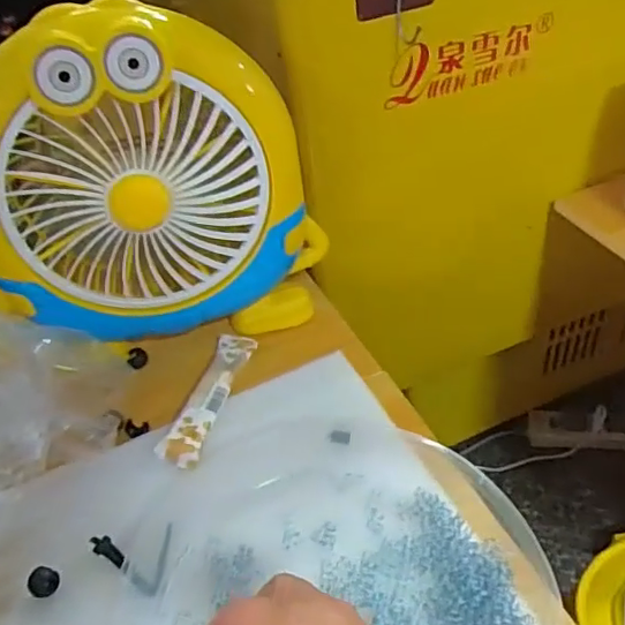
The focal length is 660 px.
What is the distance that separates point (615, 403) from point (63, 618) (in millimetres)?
953

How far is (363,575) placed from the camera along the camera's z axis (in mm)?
395

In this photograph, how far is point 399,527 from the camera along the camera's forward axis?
415mm

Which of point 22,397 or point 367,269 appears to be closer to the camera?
point 22,397

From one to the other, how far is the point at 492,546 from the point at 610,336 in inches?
31.28

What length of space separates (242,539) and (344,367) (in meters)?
0.16

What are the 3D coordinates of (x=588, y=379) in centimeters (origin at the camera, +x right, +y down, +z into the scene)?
(46.0, 11.2, 109.4)

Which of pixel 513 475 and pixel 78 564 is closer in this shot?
pixel 78 564

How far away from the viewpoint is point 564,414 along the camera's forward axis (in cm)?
111.4

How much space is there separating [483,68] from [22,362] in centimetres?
45.2

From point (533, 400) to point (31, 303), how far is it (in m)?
0.82

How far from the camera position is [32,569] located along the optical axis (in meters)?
0.42

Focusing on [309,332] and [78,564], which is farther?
[309,332]

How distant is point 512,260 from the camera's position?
2.424 feet

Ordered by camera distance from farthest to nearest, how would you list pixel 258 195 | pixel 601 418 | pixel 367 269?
pixel 601 418 → pixel 367 269 → pixel 258 195

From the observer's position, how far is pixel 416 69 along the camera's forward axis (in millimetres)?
555

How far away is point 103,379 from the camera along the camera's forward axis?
1.681 ft

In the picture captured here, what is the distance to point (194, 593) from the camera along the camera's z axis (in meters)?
0.40

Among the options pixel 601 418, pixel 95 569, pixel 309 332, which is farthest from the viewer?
pixel 601 418

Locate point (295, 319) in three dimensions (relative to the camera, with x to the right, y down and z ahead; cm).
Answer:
(-1.4, 0.6, 56.8)

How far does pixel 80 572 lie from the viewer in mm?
419

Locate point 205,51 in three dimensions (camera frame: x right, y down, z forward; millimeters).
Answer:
(-76, -187, 465)

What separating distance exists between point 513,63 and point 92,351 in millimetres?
444
